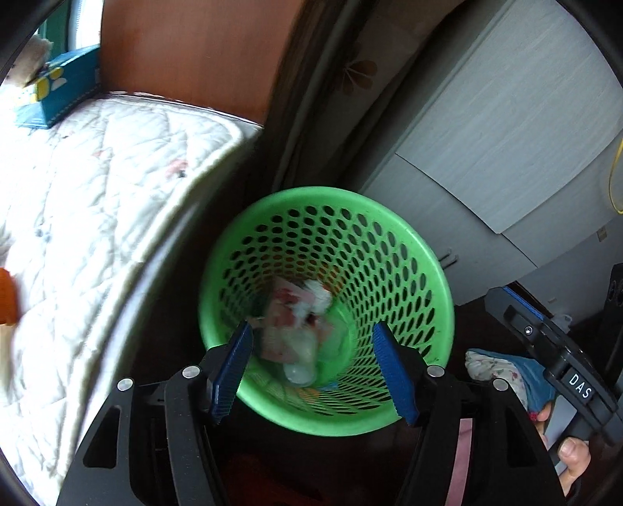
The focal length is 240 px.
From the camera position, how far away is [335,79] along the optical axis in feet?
1.320

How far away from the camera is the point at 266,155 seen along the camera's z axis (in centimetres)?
28.0

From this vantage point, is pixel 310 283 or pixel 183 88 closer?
pixel 183 88

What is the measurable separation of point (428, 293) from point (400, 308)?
6.0 cm

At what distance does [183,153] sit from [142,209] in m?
0.067

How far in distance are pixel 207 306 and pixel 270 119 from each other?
0.673 feet

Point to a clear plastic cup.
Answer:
[300,362]

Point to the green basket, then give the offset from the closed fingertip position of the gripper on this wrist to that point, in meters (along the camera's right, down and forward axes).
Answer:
(432, 268), offset (0.149, -0.030, 0.135)

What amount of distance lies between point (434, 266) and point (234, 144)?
0.258 m

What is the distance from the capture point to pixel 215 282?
0.213 metres

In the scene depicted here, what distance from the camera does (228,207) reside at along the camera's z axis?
9.96 inches

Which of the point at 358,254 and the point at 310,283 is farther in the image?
the point at 310,283

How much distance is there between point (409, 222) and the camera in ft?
1.941

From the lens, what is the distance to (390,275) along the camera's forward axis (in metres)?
0.332

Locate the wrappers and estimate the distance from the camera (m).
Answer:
(288, 307), 0.376 m

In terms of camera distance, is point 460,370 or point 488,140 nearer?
point 488,140

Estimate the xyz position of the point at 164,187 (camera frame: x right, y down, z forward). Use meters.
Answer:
(-0.114, -0.061, 0.156)

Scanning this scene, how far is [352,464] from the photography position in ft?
1.835

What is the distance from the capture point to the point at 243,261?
277mm

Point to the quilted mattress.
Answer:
(97, 175)

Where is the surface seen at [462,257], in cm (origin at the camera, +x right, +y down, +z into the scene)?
(47.2, -2.4, 64.0)
